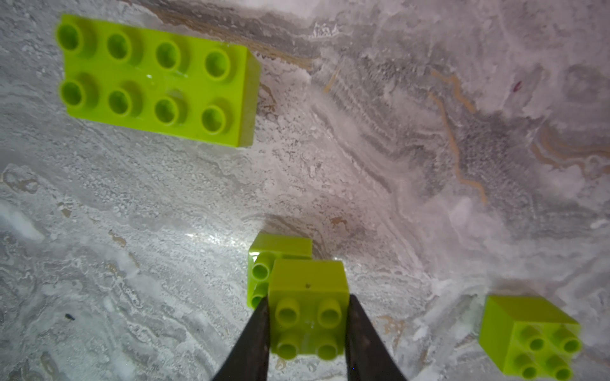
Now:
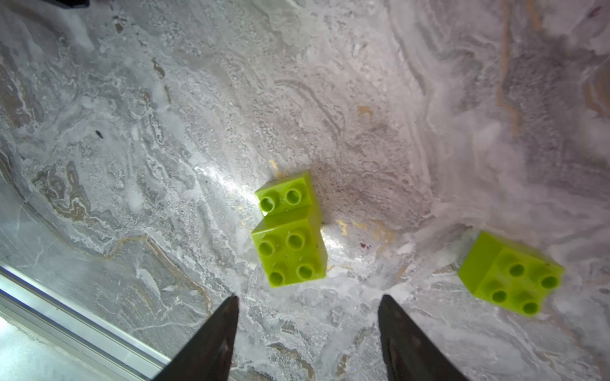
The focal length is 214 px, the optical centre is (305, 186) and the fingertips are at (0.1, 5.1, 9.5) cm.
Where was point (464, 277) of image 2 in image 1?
[486, 347]
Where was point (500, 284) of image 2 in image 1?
[526, 358]
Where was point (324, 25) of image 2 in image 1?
[275, 158]
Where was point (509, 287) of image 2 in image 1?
[535, 357]
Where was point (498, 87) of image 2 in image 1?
[455, 168]
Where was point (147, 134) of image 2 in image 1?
[122, 303]
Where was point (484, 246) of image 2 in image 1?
[495, 316]
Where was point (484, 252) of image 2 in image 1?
[498, 323]
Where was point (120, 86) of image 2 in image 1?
[81, 265]
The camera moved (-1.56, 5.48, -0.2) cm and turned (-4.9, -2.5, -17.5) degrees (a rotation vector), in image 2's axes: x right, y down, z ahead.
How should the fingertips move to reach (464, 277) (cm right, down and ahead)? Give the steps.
Match in image 1: (486, 347)
Lens distortion: small
Without the rotation = (486, 347) rotated by (4.9, 2.5, 17.5) degrees = (436, 370)
Parallax in y = 370 - 277 = 93 px
Pixels from centre = 370 - 186 = 184 px
Depth = (focal length · move down - pixels from centre · move ahead) / parallax = (214 · 5.48 - 184 · (-0.2)) / 93 = (1172.72 - (-36.8)) / 93 = 1209.52 / 93 = 13.0 cm
Right of the camera ≈ 9.7 cm
Down from the camera ≈ 5.2 cm
From the fingertips = (right, down, depth) - fingertips = (9.7, 5.2, 13.0) - (0.1, 5.1, 9.5) = (9.6, 0.1, 3.5) cm
Between the fingers? no
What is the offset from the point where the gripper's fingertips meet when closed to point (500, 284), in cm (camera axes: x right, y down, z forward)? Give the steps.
Match in image 1: (526, 358)
Lens distortion: small
Without the rotation = (526, 358) rotated by (4.9, 2.5, 17.5) degrees = (470, 392)
Parallax in y = 392 - 284 = 108 px
Pixels from centre = 392 - 186 = 206 px
Depth = (focal length · move down - pixels from centre · move ahead) / parallax = (214 · 5.48 - 206 · (-0.2)) / 108 = (1172.72 - (-41.2)) / 108 = 1213.92 / 108 = 11.2 cm
Right of the camera ≈ 10.2 cm
Down from the camera ≈ 4.8 cm
From the fingertips = (right, down, depth) - fingertips = (10.2, 4.8, 11.2) - (0.1, 5.1, 9.5) = (10.1, -0.3, 1.7) cm
Between the fingers? no
